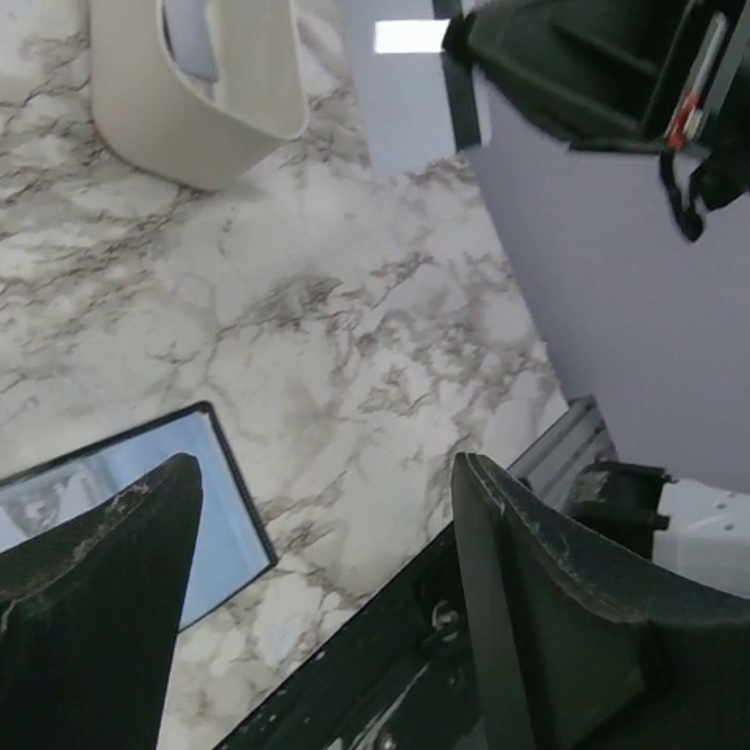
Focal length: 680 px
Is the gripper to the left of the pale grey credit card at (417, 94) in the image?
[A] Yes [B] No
[A]
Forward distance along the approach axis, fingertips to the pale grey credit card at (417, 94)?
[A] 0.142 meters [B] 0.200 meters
[A]
